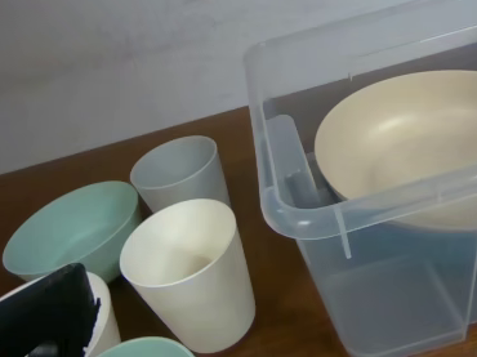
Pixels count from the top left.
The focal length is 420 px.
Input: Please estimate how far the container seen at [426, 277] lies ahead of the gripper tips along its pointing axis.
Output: 9.3 cm
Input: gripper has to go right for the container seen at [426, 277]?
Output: yes
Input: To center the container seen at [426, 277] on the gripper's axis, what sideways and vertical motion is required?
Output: right by 6.8 cm / down by 9.0 cm
